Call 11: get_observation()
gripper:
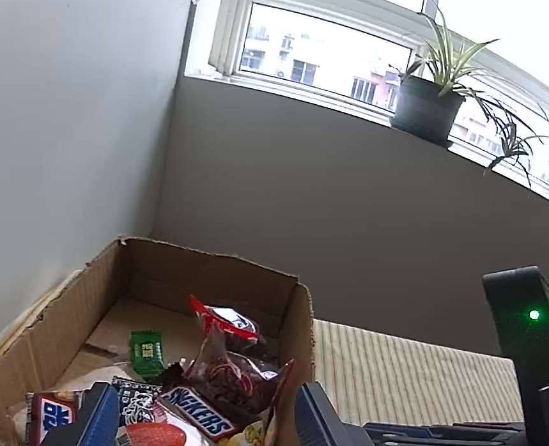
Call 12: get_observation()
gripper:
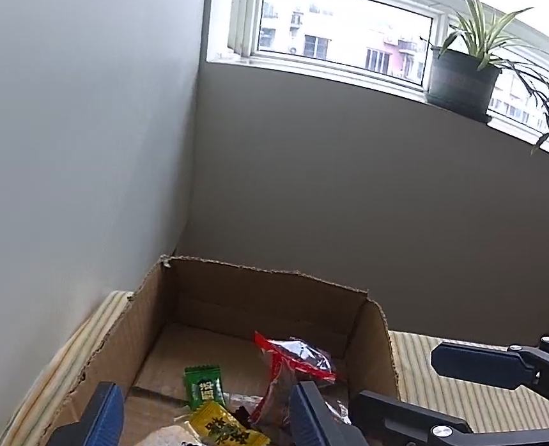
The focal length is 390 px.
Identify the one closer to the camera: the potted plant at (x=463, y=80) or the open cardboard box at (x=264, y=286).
Pretty sure it's the open cardboard box.
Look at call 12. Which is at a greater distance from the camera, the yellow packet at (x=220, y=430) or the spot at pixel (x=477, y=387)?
The spot at pixel (x=477, y=387), by depth.
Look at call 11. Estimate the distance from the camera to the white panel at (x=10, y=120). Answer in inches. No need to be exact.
8 inches or so.
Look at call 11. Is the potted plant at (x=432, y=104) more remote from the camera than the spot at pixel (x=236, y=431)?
Yes
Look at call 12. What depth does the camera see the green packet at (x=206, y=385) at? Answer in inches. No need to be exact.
Estimated at 9 inches.
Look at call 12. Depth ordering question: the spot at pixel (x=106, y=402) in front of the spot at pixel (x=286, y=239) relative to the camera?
Yes
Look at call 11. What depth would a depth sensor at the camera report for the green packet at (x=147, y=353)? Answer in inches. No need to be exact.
It's roughly 10 inches from the lens.
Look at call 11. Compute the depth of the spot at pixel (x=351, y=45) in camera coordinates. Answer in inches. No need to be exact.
The depth is 55 inches.
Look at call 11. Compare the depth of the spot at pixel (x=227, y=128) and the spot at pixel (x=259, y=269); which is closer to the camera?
Looks like the spot at pixel (x=259, y=269).
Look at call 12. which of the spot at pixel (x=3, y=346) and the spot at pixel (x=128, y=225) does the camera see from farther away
My answer is the spot at pixel (x=128, y=225).
